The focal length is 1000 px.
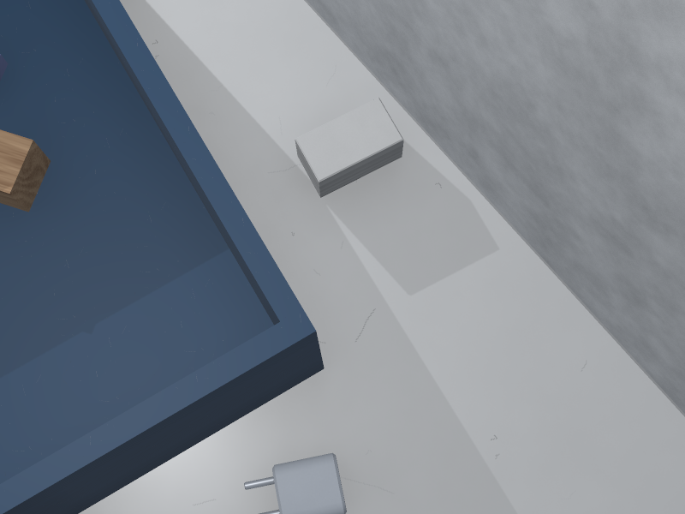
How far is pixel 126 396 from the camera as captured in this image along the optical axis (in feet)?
1.980

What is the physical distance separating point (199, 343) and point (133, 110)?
16.1cm

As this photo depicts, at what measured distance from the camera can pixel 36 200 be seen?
0.637 meters

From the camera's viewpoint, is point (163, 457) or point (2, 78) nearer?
point (163, 457)

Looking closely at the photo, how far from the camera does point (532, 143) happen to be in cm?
103.5

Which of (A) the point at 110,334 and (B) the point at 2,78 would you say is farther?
(B) the point at 2,78

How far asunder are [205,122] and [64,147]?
3.62 inches

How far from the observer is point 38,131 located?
649 mm

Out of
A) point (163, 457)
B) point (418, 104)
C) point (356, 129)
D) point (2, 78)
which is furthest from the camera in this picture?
point (418, 104)

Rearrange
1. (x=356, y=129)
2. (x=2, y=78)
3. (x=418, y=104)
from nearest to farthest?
(x=356, y=129) < (x=2, y=78) < (x=418, y=104)

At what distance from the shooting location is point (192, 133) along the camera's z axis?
52.2 cm

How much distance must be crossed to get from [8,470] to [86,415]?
55mm

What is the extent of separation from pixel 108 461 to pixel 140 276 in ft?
0.503

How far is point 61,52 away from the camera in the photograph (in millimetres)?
664

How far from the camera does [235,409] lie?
566mm

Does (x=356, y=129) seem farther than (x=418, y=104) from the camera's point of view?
No

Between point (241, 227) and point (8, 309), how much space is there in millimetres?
197

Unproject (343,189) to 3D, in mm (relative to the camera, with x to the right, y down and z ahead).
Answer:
(1, -43, 639)

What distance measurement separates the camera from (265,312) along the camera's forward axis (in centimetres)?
61.6

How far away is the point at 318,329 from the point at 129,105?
0.193 meters

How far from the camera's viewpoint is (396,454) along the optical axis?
0.595 metres

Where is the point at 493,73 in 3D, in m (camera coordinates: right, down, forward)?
(0.151, -0.183, 0.998)

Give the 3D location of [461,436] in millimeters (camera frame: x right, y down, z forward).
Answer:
(71, 107, 597)
